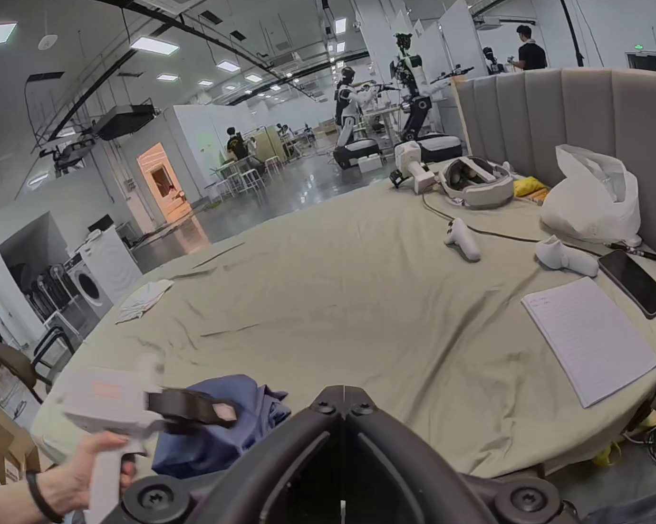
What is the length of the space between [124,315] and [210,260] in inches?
18.03

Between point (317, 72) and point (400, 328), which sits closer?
point (400, 328)

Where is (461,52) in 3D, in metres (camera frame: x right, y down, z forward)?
(1.405, -2.328, 2.129)

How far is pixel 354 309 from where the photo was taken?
50.8 cm

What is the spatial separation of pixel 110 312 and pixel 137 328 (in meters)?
0.56

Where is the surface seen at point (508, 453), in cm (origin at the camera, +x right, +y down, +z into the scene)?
(19.1, 20.7, 19.6)

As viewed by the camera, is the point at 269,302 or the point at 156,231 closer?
the point at 269,302

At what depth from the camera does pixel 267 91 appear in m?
6.75

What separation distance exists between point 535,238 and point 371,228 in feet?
1.50

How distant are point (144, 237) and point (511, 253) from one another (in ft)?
27.76

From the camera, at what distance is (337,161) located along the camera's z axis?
4.06m

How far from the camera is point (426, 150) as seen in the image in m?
2.41

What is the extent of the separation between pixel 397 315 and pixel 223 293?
1.729 feet

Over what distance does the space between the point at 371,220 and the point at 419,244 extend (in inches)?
9.72

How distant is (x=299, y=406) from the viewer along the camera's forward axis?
362 mm

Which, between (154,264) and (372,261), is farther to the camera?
(154,264)

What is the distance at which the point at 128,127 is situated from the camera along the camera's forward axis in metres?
5.41

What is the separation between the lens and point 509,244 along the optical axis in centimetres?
49.2

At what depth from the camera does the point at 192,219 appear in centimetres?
573.3

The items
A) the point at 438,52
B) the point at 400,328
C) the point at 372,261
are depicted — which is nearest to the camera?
the point at 400,328

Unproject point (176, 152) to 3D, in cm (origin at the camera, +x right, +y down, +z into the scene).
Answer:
(-425.5, -306.3, 641.1)

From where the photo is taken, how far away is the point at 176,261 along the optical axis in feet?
4.33

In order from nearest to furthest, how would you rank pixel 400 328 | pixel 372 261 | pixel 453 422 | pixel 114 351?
pixel 453 422
pixel 400 328
pixel 372 261
pixel 114 351
